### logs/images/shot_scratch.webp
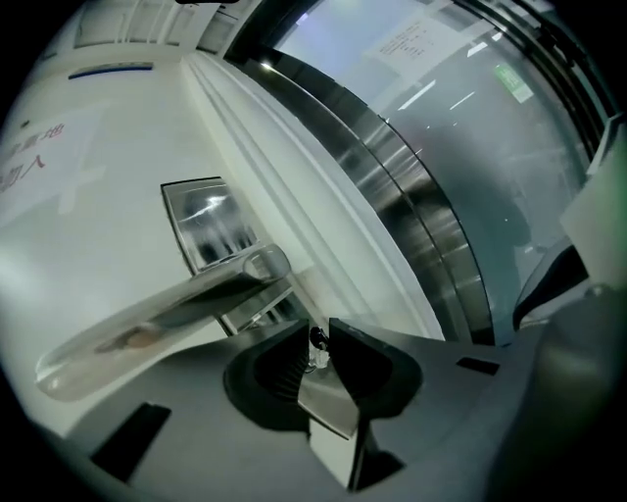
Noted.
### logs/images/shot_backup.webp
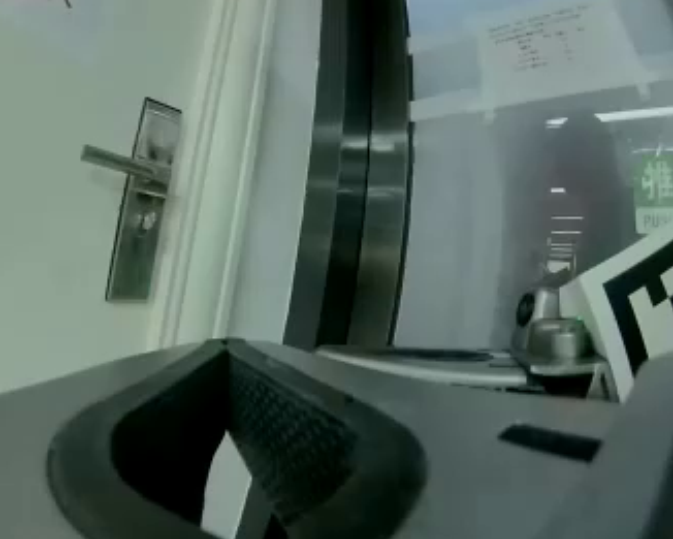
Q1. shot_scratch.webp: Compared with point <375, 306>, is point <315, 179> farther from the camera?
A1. yes

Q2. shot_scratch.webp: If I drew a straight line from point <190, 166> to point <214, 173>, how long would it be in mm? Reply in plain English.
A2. Roughly 31 mm.

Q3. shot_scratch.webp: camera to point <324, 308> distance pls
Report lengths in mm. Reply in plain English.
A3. 146 mm or so.

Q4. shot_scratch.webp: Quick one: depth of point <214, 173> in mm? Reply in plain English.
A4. I'd estimate 149 mm.

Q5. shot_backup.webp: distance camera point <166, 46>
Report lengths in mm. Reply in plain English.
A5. Maybe 378 mm.

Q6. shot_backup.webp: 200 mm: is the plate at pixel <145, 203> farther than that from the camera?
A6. yes

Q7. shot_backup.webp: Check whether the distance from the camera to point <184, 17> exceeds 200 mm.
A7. yes

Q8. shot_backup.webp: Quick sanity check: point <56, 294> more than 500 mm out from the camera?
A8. no

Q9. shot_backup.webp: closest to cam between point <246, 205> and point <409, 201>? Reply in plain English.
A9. Should be point <246, 205>.

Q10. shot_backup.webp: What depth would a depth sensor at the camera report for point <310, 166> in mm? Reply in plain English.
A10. I'd say 692 mm.

